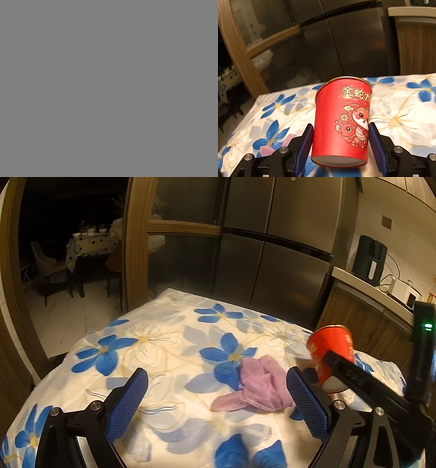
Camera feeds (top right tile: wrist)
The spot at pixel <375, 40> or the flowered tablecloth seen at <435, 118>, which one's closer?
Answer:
The flowered tablecloth seen at <435, 118>.
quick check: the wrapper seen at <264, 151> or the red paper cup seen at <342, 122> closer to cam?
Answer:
The red paper cup.
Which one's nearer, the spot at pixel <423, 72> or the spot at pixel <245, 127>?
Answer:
The spot at pixel <245, 127>.
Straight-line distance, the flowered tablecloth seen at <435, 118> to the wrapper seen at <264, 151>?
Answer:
26 cm.
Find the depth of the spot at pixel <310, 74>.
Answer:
125 cm.
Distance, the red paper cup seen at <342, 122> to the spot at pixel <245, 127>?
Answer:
29 cm.
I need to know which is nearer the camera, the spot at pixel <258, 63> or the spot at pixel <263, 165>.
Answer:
The spot at pixel <263, 165>.
